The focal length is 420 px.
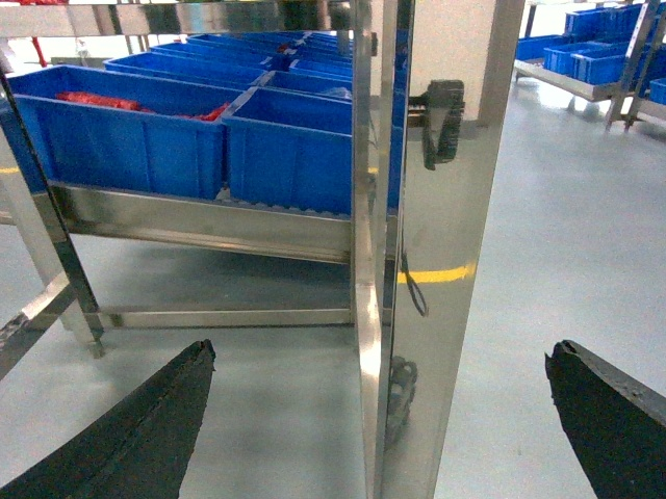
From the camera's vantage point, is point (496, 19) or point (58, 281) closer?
point (496, 19)

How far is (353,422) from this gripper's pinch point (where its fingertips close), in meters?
0.721

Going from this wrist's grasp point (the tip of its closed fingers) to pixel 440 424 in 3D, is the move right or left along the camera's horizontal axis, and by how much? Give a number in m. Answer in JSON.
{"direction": "right", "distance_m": 0.056}

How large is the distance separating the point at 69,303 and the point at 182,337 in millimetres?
249

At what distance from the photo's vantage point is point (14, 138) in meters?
0.663

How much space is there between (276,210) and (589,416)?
0.804 metres

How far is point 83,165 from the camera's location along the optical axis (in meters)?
0.838

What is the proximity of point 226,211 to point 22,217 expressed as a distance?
0.345 m

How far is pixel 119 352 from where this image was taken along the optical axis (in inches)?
35.81

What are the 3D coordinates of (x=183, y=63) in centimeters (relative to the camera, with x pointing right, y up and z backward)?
(-54.1, 66.9, -142.7)

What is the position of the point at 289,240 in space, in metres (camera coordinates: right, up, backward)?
(-0.106, 0.035, -0.876)

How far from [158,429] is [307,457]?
69.6cm

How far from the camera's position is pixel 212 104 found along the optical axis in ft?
3.533

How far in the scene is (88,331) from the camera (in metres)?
0.841

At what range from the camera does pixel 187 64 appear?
142.7 cm

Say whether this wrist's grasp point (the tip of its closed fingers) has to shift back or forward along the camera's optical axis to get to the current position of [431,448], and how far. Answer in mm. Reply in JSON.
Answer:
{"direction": "forward", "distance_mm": 176}

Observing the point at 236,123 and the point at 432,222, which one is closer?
the point at 432,222

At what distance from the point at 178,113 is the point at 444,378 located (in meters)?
1.080

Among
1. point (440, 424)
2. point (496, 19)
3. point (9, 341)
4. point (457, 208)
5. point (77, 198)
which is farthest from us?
point (77, 198)

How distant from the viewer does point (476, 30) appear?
0.142 m

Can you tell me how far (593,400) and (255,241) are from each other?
83.0 centimetres

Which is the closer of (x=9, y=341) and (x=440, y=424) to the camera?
(x=440, y=424)

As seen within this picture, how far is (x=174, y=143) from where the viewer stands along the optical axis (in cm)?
81.2

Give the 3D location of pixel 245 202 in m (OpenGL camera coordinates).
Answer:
(-0.204, 0.118, -0.890)

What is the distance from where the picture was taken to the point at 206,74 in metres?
1.431

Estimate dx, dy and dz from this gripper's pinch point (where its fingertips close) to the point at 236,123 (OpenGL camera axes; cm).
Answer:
(-20.6, 27.9, -68.9)

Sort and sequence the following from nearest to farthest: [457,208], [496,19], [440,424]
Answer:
[496,19] → [457,208] → [440,424]
